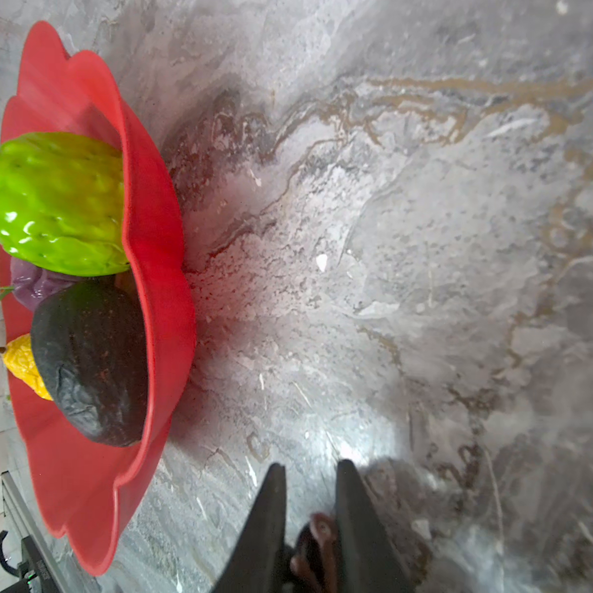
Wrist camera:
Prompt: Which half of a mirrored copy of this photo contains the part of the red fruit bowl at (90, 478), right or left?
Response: right

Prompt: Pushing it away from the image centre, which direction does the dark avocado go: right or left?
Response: left

